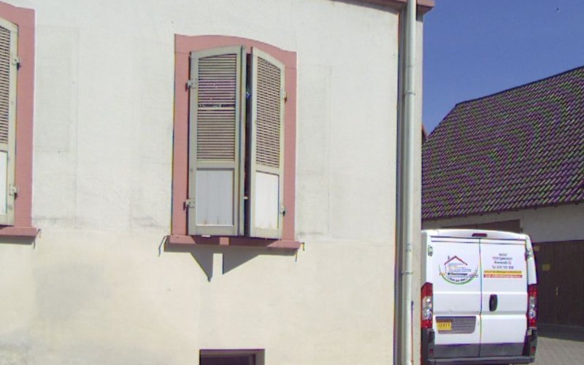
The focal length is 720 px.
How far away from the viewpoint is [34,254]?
656 cm

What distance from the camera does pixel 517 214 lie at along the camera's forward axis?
2586 cm

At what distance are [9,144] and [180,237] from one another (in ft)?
6.20

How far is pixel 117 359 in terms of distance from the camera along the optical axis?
6852 millimetres

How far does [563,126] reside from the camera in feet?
89.3

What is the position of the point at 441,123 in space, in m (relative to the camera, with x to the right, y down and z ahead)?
(6.71, -2.49, 35.25)

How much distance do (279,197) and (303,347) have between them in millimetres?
1605

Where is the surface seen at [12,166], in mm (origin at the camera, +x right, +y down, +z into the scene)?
(-2629, -163, 6551)

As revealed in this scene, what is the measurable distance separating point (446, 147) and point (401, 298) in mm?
24931

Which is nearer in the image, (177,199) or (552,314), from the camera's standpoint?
(177,199)

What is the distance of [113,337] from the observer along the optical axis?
685 cm

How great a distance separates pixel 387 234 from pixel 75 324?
12.4 feet

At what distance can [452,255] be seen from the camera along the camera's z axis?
10473 millimetres

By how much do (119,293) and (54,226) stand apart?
0.91 metres

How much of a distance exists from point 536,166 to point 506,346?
16.3 m

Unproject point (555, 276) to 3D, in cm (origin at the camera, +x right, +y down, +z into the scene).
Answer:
(824, 293, 2426)

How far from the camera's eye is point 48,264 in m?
6.64

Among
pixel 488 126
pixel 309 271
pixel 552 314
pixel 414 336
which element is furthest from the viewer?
pixel 488 126

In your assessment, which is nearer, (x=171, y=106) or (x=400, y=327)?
(x=171, y=106)

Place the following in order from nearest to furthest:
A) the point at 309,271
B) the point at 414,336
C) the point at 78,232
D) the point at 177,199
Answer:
the point at 78,232 < the point at 177,199 < the point at 309,271 < the point at 414,336

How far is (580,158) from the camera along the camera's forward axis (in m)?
24.8

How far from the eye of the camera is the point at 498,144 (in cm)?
2941

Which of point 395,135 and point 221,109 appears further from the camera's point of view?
point 395,135
